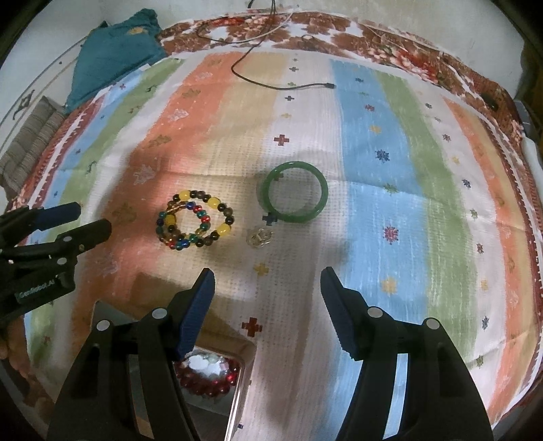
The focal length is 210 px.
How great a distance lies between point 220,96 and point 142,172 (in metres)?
0.192

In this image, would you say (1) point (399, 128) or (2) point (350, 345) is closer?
(2) point (350, 345)

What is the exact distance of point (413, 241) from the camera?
0.206 metres

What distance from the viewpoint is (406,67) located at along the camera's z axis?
1.332ft

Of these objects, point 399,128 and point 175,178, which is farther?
point 399,128

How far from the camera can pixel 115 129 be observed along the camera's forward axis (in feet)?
1.005

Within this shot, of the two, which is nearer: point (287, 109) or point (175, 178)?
point (175, 178)

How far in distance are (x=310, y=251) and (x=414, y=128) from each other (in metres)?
0.312

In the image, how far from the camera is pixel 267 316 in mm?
184

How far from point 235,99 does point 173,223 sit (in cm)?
23.7

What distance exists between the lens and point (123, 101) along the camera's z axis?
0.356 metres

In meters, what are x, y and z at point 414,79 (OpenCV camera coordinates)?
(0.406, -0.403, 0.378)

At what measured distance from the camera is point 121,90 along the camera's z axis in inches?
14.76

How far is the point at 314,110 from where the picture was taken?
0.293m

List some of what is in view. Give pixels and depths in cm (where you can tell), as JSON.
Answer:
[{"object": "small clear trinket", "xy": [258, 237]}, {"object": "red beaded bracelet", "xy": [206, 381]}, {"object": "green bangle", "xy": [293, 191]}, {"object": "black cable", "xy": [331, 86]}, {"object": "shiny metal box", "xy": [239, 383], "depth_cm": 14.6}]

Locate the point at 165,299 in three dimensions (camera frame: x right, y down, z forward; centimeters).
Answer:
(-11.2, 8.1, 19.1)

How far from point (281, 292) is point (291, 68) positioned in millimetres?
432

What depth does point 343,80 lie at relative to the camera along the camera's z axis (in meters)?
0.339
